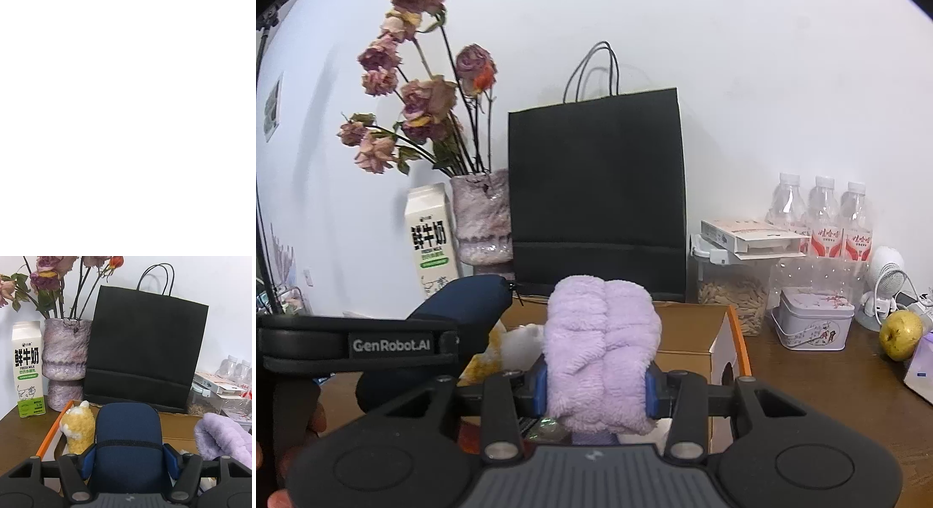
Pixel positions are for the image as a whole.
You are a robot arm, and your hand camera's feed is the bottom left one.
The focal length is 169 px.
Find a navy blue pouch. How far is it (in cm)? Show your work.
Pixel: (128, 433)
Opposite edges: (95, 448), (162, 447)
Size in pixels = √((162 − 95)² + (448 − 447)²) = 67 px
Real size ≈ 5.6 cm
Distance = focal length × real size / size in pixels = 169 × 5.6 / 67 = 14.1 cm
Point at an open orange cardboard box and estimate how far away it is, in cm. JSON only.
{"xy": [50, 435], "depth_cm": 22.9}
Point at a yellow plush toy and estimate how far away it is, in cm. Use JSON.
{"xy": [78, 431], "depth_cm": 24.0}
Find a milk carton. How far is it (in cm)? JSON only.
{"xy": [27, 367], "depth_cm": 32.5}
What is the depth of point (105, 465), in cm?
12.3
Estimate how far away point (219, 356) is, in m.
0.47
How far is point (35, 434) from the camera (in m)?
0.32
